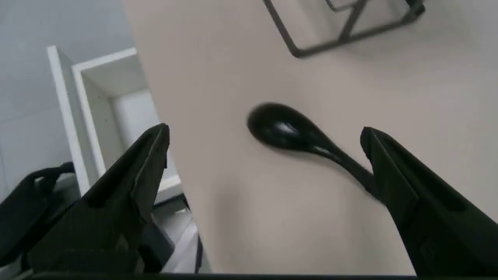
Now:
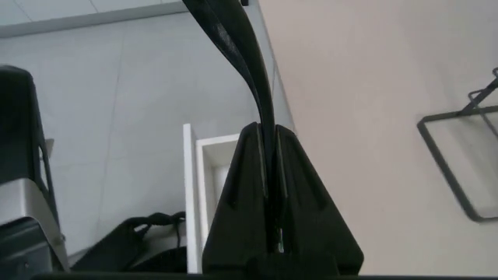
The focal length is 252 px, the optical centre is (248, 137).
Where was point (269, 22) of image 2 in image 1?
out of view
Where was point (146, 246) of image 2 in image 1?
[60, 197]
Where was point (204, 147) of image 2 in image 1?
[83, 72]
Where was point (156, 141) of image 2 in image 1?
[53, 91]
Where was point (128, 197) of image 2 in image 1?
[34, 157]
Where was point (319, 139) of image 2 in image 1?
out of view
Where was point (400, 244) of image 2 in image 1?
[216, 83]
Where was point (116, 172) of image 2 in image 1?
[12, 133]
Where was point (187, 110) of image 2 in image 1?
[83, 50]
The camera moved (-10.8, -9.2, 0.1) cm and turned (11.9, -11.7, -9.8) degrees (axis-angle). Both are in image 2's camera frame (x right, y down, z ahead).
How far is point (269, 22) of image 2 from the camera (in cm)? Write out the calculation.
Same point in image 1: out of view, so can't triangulate
Depth: about 35.8 cm
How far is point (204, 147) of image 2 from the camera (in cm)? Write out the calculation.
Same point in image 1: (83, 72)
Lens distortion: small
Without the rotation = (83, 72) rotated by (-11.9, 11.7, 9.8) degrees = (160, 110)
Shift in x = 160 - 204 = -44 px
Pixels from centre = 160 - 248 = -88 px
Depth = (focal length * move right - pixels from centre * move ahead) / shift = (252 * (-10.8) - (-88) * 0.1) / (-44) = (-2721.6 - (-8.8)) / (-44) = -2712.8 / (-44) = 61.7 cm
